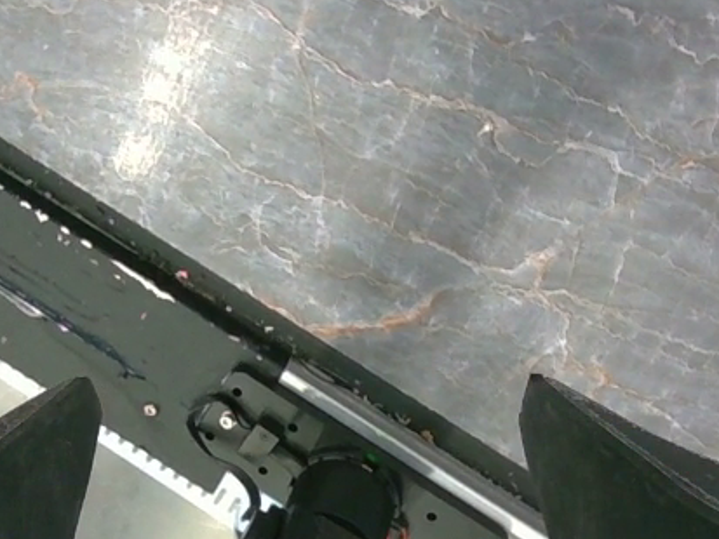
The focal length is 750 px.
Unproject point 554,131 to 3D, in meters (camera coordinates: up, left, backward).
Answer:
(0.067, -0.094, -0.374)

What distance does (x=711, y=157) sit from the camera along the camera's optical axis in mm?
364

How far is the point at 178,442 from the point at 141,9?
26.3 centimetres

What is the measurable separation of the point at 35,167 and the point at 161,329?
0.398 ft

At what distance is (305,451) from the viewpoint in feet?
1.50

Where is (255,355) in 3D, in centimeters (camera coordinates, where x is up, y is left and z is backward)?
(-5.2, 6.3, -44.9)

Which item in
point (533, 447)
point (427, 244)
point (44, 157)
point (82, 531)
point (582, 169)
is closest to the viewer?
point (533, 447)

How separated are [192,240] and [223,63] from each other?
102 mm

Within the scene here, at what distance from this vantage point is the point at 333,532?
349 millimetres

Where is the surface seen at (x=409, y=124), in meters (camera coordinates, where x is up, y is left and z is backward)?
(0.073, -0.025, -0.386)

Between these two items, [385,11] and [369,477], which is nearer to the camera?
[385,11]

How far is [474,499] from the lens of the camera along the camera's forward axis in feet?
1.49

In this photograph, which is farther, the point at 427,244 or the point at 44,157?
the point at 44,157

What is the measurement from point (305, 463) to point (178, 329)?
0.11 meters

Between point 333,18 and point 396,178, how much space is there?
0.280ft

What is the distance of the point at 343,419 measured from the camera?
1.479ft

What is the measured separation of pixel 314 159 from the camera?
0.40m

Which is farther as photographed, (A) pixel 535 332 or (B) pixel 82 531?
(B) pixel 82 531

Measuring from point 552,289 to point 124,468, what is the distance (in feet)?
1.00

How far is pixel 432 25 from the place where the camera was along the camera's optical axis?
368 millimetres

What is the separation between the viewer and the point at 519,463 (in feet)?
1.45

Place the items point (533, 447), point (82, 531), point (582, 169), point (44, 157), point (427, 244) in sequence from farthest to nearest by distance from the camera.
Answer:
point (82, 531) → point (44, 157) → point (427, 244) → point (582, 169) → point (533, 447)

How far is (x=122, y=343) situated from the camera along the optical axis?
464 millimetres
